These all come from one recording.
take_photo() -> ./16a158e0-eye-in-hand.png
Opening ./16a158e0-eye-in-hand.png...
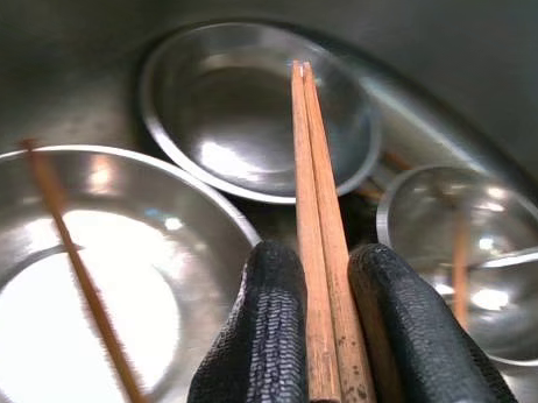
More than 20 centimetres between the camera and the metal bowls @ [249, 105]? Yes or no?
Yes
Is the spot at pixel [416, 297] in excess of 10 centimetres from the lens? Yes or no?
No
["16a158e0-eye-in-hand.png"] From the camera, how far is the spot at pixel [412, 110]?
Around 44.0 centimetres
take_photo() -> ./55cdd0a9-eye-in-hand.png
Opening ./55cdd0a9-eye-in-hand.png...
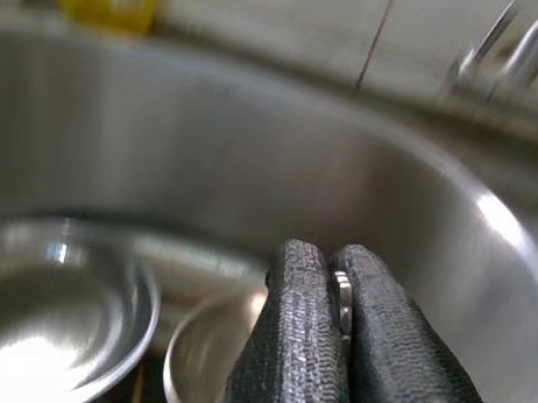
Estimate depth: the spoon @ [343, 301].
Around 7.6 centimetres
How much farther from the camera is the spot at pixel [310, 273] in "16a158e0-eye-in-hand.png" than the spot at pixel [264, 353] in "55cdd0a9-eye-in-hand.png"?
3.9 centimetres
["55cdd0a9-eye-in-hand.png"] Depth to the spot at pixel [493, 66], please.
Around 31.4 centimetres
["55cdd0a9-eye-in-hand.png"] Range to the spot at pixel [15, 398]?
Around 33.5 centimetres
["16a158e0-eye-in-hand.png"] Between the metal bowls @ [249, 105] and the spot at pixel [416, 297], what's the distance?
Around 33.9 centimetres
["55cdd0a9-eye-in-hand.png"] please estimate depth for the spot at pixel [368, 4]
Around 40.6 centimetres
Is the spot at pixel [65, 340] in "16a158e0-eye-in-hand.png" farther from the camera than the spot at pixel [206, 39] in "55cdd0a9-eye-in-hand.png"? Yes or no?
No
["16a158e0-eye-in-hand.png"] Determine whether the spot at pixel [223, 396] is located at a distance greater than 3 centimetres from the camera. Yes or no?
Yes
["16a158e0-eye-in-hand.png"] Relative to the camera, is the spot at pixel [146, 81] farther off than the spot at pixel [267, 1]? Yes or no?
No
